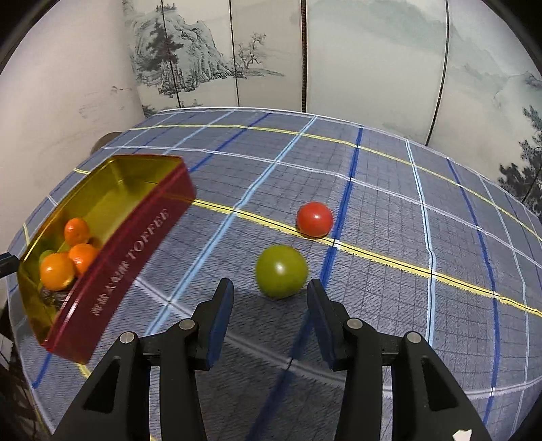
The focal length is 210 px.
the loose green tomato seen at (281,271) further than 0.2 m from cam no
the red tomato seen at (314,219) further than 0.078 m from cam yes
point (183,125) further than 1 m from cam no
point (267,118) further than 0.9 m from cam no
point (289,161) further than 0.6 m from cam no
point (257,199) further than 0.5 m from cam no
